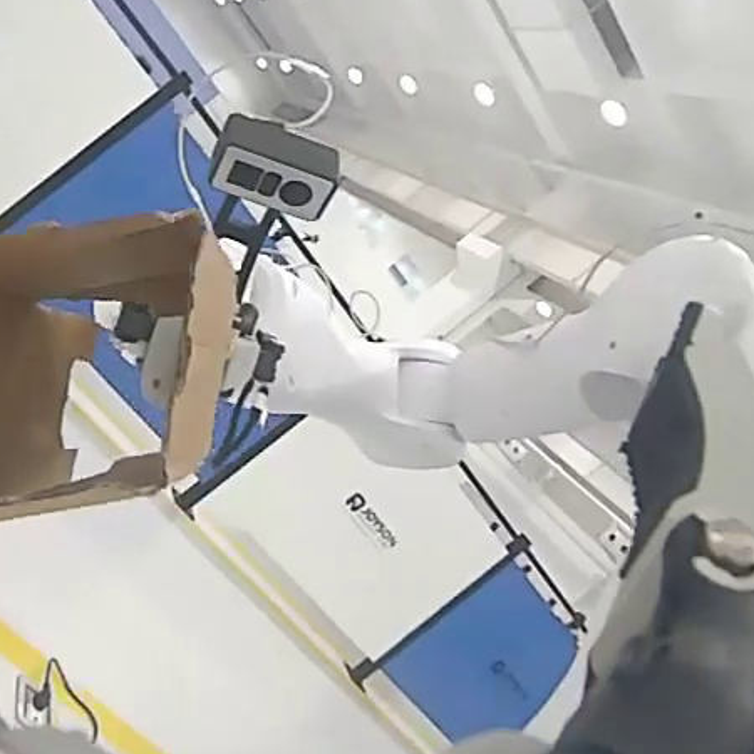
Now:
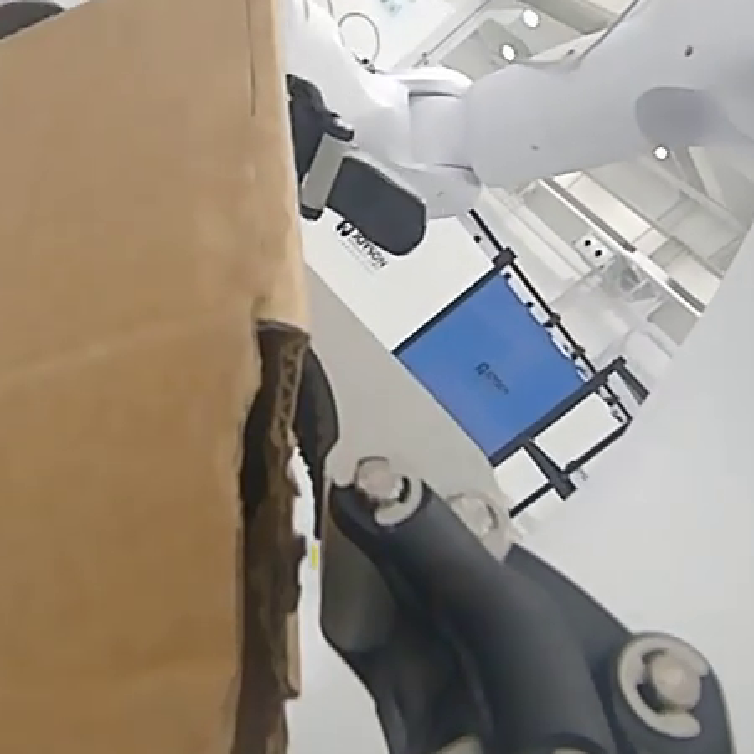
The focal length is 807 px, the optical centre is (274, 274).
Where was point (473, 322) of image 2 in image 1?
[486, 614]
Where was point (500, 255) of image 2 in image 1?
[513, 541]
